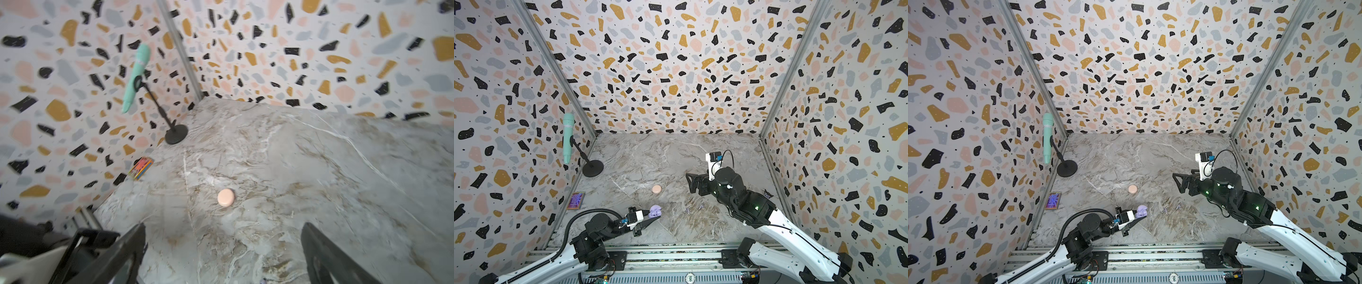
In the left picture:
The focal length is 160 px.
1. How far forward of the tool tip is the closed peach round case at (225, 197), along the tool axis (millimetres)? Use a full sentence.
Measured along the approach axis, the fingertips are short of the closed peach round case at (225, 197) by 279 mm.
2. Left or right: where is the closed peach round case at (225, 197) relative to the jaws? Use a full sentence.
The closed peach round case at (225, 197) is positioned to the gripper's right.
